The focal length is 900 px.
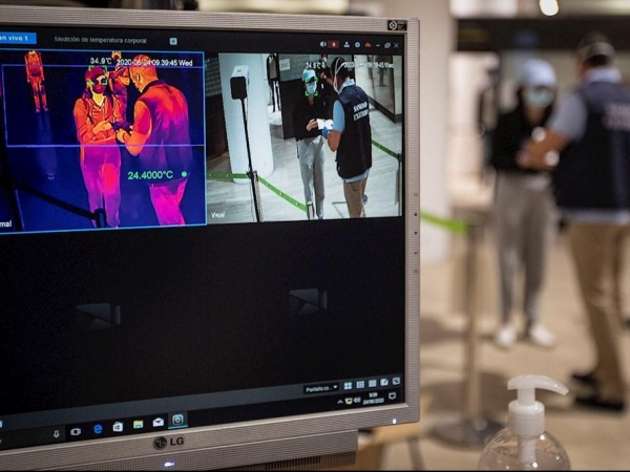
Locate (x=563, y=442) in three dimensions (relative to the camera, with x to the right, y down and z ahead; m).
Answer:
(1.13, 0.94, 4.10)

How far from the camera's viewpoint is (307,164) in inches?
55.3

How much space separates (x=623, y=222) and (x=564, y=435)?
1.08m

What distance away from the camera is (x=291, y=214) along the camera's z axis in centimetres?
140

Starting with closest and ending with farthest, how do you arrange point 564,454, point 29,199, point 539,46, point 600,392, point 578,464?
point 29,199
point 564,454
point 578,464
point 600,392
point 539,46

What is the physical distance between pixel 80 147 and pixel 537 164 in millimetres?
3772

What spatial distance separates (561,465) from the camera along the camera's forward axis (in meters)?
1.53

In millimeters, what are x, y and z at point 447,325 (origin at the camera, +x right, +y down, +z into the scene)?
(971, 657, 6593)

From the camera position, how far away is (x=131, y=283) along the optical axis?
1.35m

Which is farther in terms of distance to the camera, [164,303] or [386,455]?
[386,455]

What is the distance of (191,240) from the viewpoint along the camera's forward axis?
4.47 feet

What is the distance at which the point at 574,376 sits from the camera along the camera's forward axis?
16.2 ft

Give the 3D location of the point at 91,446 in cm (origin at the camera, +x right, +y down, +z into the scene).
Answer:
(-33, 31, 134)

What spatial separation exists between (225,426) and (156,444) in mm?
105

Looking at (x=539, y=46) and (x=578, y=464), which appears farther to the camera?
(x=539, y=46)

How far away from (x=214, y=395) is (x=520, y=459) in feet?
1.70

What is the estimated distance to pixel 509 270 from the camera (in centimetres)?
590

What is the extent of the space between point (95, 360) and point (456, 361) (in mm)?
4491

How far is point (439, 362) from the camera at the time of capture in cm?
557

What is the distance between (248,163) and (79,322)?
34cm

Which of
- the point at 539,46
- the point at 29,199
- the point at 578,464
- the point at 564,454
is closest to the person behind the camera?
the point at 29,199

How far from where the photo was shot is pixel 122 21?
4.26 ft

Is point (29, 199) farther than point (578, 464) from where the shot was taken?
No
